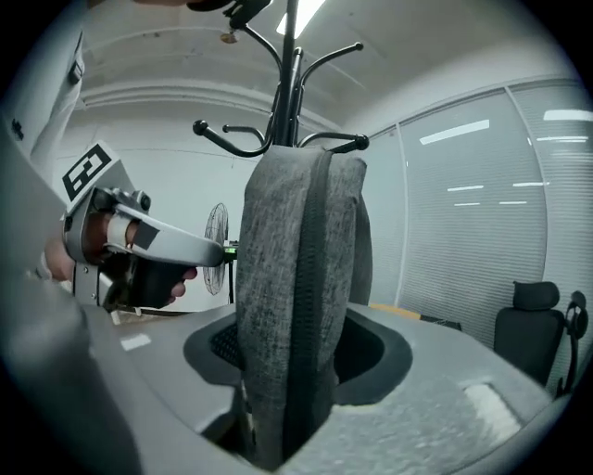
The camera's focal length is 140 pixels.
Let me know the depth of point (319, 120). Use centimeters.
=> 154.8 cm.
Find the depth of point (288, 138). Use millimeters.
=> 197 mm.
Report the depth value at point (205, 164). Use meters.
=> 1.435 m.
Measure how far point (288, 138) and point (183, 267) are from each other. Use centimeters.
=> 22.8 cm.
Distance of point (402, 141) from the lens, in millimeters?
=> 951 mm.
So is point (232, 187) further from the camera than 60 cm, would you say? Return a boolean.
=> True
